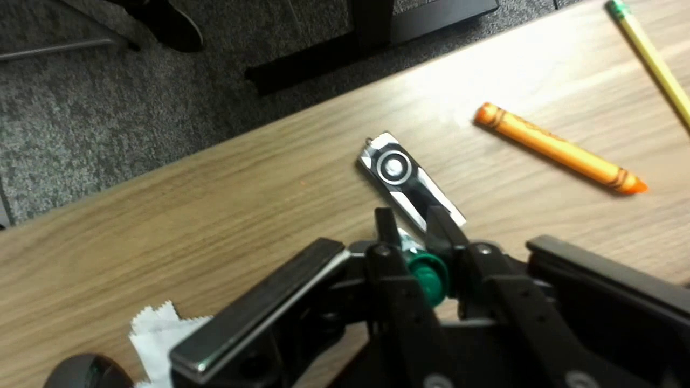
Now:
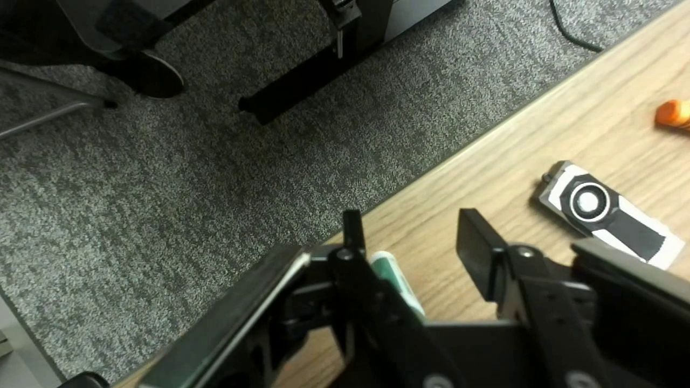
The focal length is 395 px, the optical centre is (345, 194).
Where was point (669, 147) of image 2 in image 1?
[482, 143]
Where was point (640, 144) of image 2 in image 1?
[458, 135]
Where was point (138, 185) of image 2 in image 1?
[140, 125]
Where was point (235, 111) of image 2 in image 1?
[242, 78]
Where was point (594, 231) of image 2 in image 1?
[392, 192]
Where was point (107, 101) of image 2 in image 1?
[131, 43]
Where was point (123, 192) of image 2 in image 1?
[126, 128]
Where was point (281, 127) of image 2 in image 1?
[280, 103]
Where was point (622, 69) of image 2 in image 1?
[458, 69]
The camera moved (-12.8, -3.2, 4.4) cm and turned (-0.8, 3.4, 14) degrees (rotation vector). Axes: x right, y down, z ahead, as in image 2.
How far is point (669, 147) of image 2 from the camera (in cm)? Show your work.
Match in image 1: (482, 143)
Lens distortion: small
Without the rotation = (482, 143) rotated by (0.8, -3.4, -14) degrees = (440, 110)
Disparity in x = 440 - 669 = -229 px
Pixels from centre = 440 - 345 = 95 px
Depth = (focal length * move right - pixels from centre * move ahead) / disparity = (395 * (-12.8) - 95 * 4.4) / (-229) = (-5056 - 418) / (-229) = -5474 / (-229) = 23.9 cm
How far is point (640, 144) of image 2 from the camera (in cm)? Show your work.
Match in image 1: (458, 135)
Lens distortion: small
Without the rotation = (458, 135) rotated by (0.8, -3.4, -14) degrees = (416, 108)
Disparity in x = 416 - 640 = -224 px
Pixels from centre = 416 - 345 = 71 px
Depth = (focal length * move right - pixels from centre * move ahead) / disparity = (395 * (-12.8) - 71 * 4.4) / (-224) = (-5056 - 312.4) / (-224) = -5368.4 / (-224) = 24.0 cm
